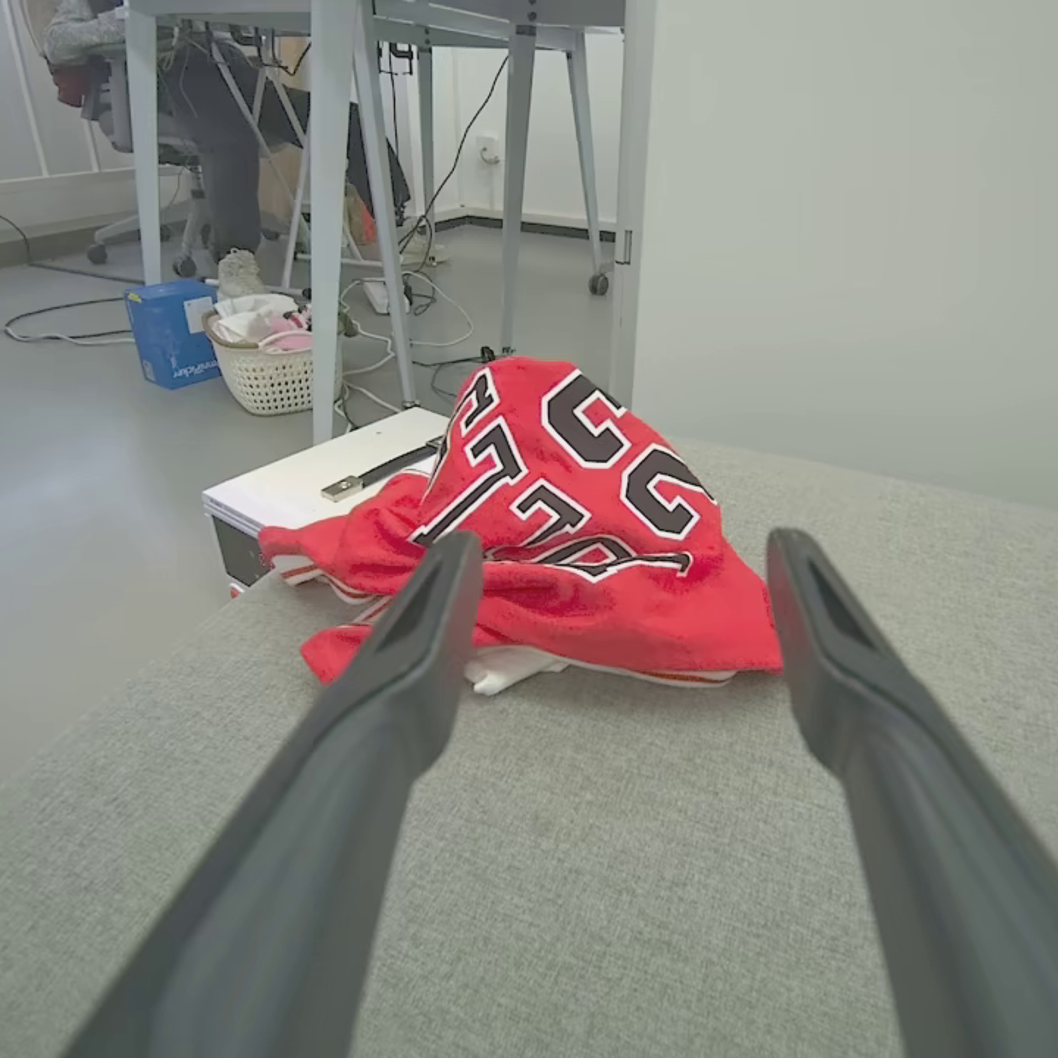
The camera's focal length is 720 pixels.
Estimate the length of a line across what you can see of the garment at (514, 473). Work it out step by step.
Physical span ≈ 13.6 cm
Opposite edges: (512, 359), (520, 677)
Span in pixels = √((520 - 512)² + (677 - 359)²) = 318 px
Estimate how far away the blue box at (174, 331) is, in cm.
147.5
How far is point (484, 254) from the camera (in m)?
2.75
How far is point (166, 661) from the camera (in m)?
0.33
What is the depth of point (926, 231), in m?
0.61
